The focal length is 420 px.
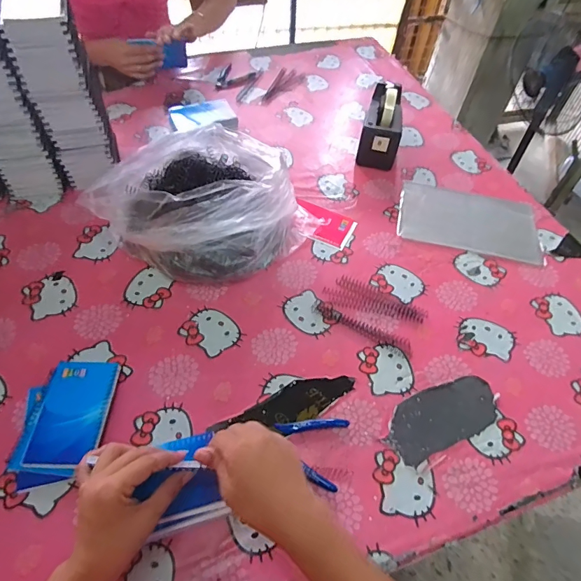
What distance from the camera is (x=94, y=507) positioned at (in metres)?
0.36

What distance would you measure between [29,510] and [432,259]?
26.77 inches

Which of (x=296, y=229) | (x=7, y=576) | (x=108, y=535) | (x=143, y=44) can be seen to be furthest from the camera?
(x=143, y=44)

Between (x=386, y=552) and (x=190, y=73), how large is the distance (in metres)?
1.11

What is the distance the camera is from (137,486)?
1.262 ft

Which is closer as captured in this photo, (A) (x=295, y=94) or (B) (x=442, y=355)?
(B) (x=442, y=355)

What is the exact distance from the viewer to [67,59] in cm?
63.2

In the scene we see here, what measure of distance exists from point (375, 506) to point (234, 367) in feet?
0.83

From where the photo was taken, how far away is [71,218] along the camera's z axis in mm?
762

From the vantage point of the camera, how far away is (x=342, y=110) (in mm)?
1020

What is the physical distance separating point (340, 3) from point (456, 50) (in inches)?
22.12

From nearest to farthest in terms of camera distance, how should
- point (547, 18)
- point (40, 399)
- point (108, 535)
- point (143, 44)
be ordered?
point (108, 535) < point (40, 399) < point (143, 44) < point (547, 18)

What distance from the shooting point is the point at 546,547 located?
4.048 feet

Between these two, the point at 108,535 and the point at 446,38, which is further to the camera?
the point at 446,38

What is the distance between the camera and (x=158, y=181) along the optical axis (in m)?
0.71

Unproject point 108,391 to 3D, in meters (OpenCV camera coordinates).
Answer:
(-0.235, 0.131, 0.544)

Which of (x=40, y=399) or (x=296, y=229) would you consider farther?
(x=296, y=229)

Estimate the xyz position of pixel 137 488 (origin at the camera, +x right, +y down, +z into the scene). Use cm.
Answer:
(-14.0, 18.1, 38.5)

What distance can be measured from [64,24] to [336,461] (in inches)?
28.04

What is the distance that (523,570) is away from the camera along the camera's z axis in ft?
4.11

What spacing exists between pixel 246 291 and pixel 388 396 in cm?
27.1

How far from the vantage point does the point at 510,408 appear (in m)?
0.58

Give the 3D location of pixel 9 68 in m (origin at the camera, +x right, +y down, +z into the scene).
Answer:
(-0.409, -0.323, 0.613)
